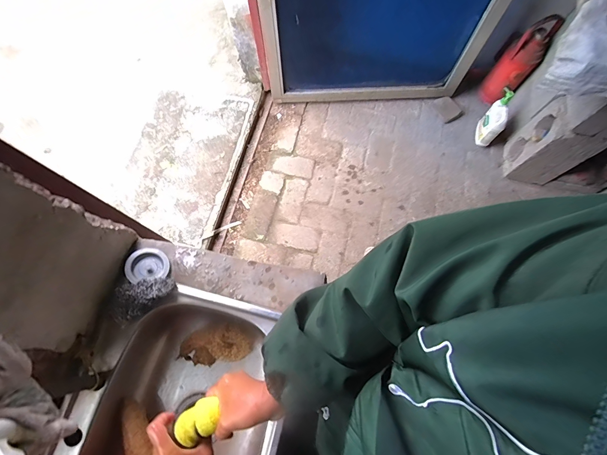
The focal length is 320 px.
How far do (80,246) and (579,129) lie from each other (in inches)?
62.64

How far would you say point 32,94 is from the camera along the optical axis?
5.776 ft

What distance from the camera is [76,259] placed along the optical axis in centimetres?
55.2

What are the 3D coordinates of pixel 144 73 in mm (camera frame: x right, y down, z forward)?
(-876, -847, 1744)

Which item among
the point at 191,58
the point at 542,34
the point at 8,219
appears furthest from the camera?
the point at 191,58

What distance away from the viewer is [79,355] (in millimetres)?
602

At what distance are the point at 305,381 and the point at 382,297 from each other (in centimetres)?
13.3

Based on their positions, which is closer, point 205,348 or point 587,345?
point 587,345

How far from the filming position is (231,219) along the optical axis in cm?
146.9

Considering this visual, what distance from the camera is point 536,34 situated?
134.9 centimetres

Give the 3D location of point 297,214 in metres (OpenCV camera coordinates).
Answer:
(-0.027, -0.064, 1.483)

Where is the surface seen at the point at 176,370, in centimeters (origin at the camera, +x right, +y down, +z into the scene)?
(-29.6, 33.5, 74.1)

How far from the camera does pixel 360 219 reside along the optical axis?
146.5cm

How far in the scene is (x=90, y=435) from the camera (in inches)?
24.30

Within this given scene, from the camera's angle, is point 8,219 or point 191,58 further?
point 191,58

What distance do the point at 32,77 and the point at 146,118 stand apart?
2.616 feet

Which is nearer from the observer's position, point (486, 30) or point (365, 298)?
point (365, 298)

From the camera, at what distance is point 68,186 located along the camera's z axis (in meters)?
0.577

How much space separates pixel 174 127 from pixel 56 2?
1300 millimetres

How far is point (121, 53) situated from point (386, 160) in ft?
5.295

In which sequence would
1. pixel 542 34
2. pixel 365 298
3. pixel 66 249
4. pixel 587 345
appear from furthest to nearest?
pixel 542 34
pixel 66 249
pixel 365 298
pixel 587 345

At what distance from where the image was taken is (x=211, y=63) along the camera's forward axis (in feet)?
5.668

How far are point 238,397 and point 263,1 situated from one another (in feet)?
4.258
